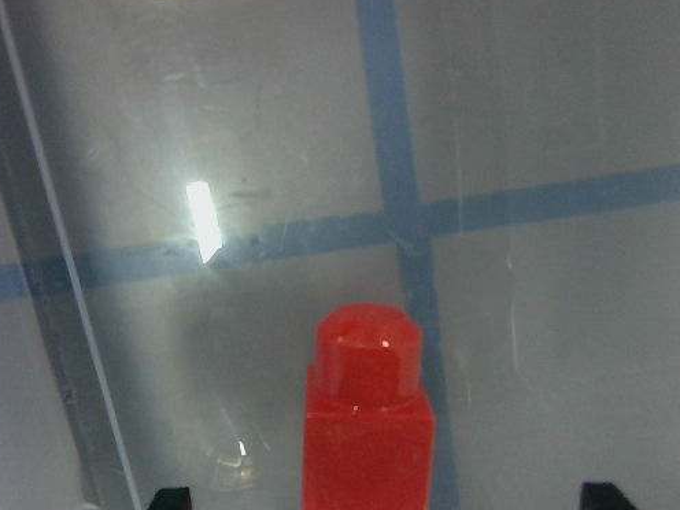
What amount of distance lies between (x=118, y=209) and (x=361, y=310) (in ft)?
0.234

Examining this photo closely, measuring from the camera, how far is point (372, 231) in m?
0.177

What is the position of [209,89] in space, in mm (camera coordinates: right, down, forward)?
(-34, -43, 167)

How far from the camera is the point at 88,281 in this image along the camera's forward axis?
0.577ft

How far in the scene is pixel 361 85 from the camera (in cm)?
16.8

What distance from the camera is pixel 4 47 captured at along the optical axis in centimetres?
16.2

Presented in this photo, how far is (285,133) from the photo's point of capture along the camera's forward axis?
6.69 inches

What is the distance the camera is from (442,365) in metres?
0.186

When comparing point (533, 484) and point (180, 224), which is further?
point (533, 484)

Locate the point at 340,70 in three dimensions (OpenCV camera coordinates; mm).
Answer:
(0, -48, 167)

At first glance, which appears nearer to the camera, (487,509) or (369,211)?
(369,211)

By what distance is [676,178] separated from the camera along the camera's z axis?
17.7cm

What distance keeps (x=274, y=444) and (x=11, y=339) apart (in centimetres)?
7.9

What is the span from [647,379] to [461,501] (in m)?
0.067

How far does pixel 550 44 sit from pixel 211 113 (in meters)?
0.090

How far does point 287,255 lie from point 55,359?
7.3cm

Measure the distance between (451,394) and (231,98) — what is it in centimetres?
10.5

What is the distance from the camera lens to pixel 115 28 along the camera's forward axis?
162 mm

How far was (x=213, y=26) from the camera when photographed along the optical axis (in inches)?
6.43

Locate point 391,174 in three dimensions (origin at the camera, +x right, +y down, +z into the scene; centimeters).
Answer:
(1.4, -2.2, 17.3)

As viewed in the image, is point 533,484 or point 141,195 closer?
point 141,195
